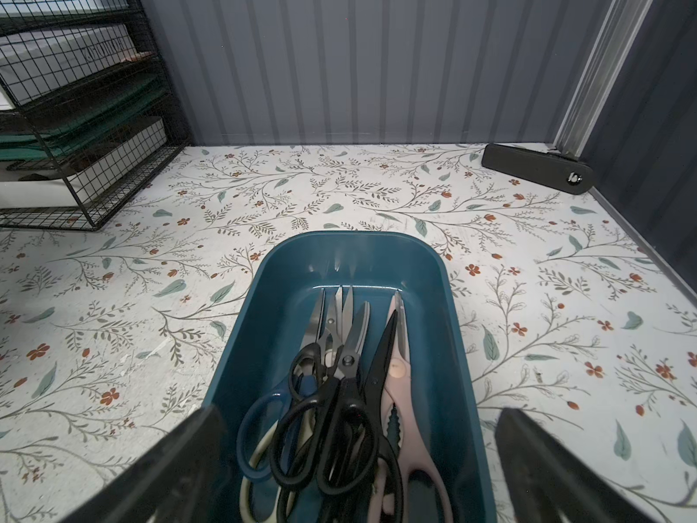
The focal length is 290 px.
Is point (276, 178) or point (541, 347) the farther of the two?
point (276, 178)

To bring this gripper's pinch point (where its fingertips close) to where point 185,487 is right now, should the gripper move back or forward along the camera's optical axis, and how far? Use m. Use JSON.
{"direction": "back", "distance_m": 0.021}

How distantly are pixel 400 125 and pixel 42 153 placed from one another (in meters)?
0.53

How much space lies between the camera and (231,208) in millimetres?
460

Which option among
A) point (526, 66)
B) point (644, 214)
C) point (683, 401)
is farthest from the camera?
point (526, 66)

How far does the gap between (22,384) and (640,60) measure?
854mm

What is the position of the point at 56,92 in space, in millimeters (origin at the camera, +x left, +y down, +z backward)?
(356, -193, -370)

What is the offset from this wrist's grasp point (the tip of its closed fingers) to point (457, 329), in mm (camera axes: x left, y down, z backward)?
(-76, -3, -118)

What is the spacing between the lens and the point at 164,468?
0.234 feet

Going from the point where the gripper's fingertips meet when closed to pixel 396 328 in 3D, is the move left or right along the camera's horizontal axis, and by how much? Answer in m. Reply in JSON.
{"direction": "right", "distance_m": 0.040}

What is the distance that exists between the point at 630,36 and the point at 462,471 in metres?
0.64

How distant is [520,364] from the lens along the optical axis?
0.846ft

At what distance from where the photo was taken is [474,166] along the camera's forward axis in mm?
503

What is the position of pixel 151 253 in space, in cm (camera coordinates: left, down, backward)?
(25.7, -1.0, -39.7)

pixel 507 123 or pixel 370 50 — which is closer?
pixel 370 50

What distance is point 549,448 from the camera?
0.241 ft

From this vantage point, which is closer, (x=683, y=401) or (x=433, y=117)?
(x=683, y=401)

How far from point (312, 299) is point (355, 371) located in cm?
10.1

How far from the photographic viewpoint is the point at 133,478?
68 millimetres

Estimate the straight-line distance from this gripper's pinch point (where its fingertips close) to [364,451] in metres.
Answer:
0.12

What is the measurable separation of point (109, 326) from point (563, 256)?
1.688 feet

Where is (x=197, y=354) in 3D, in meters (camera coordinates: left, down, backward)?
(0.144, 0.083, -0.291)

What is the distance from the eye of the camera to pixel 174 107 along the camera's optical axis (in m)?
0.58

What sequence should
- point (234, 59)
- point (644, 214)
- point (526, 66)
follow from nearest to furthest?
point (644, 214), point (526, 66), point (234, 59)

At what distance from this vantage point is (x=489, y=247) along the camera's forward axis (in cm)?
36.1

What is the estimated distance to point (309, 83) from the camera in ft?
1.79

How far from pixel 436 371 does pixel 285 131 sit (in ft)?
1.76
